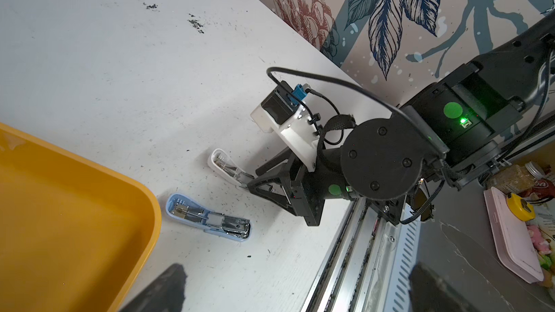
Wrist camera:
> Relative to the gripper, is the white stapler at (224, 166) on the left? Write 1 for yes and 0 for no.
1
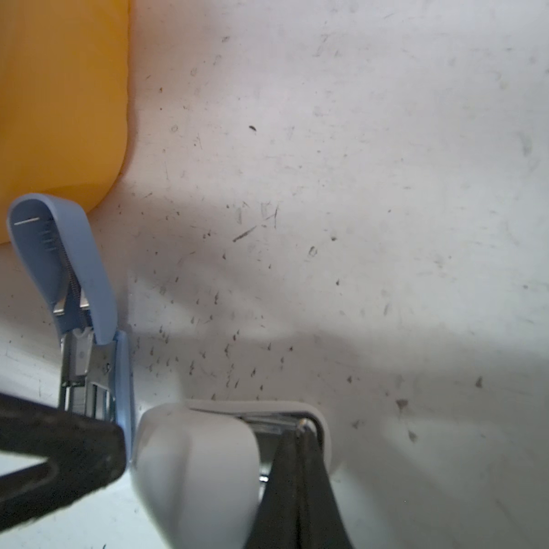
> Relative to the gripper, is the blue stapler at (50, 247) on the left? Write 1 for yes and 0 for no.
1
